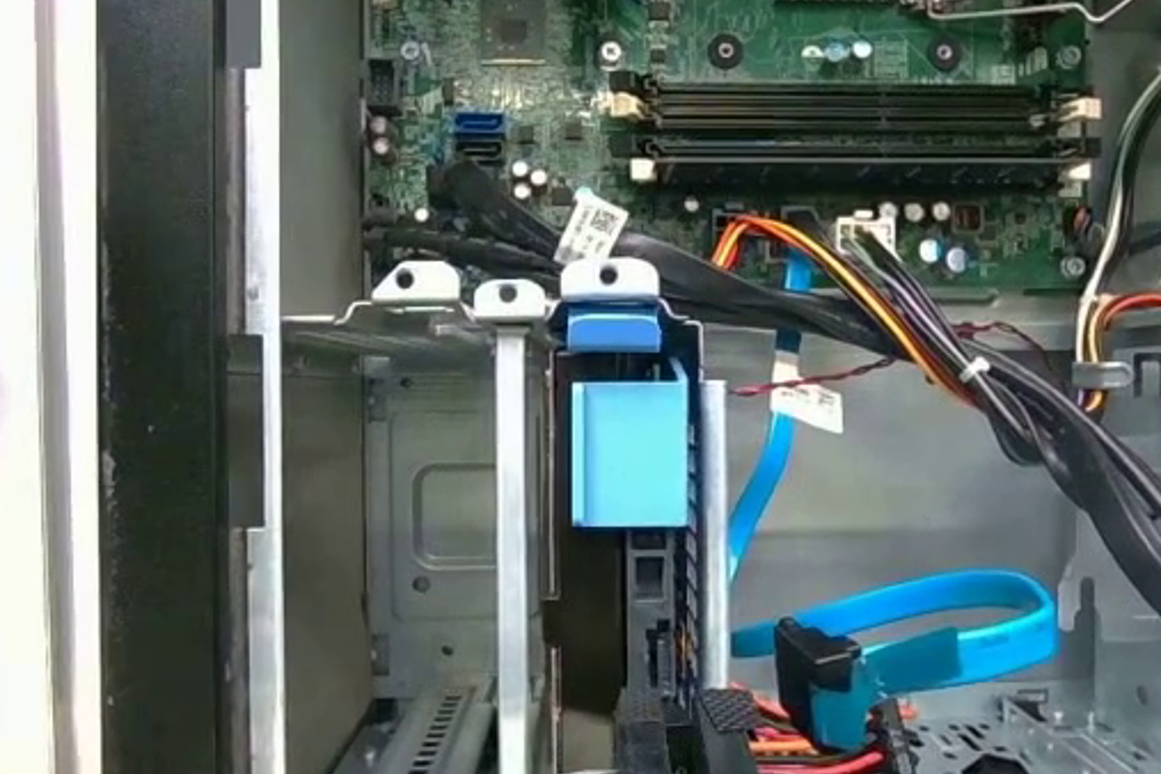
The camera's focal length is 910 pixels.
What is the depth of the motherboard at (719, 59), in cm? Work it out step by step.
True span ≈ 23.9 cm
Edges: (369, 59), (1084, 59)
Span in pixels = 1084 - 369 = 715 px
Depth = focal length · true span / span in pixels = 910 · 23.9 / 715 = 30.4 cm
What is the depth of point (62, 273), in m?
0.316
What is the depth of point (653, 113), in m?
0.292
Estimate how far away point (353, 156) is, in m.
0.288
